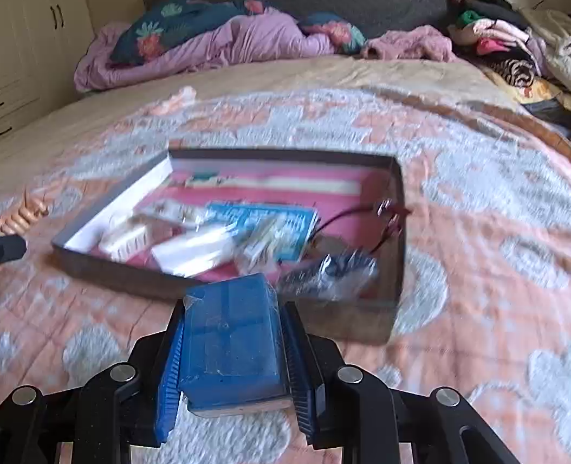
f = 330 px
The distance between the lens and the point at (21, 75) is 165 centimetres.
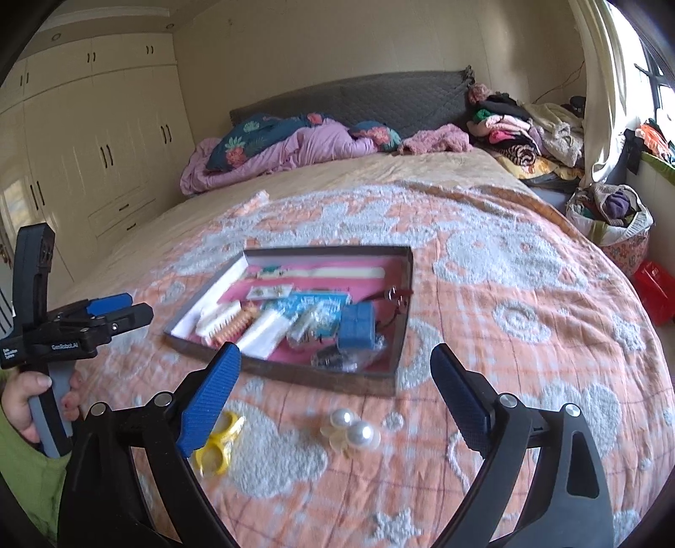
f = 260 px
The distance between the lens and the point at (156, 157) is 197 centimetres.
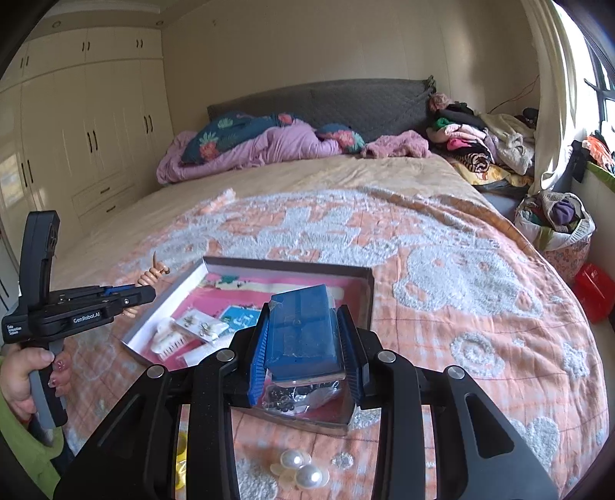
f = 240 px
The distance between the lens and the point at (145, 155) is 205 centimetres.
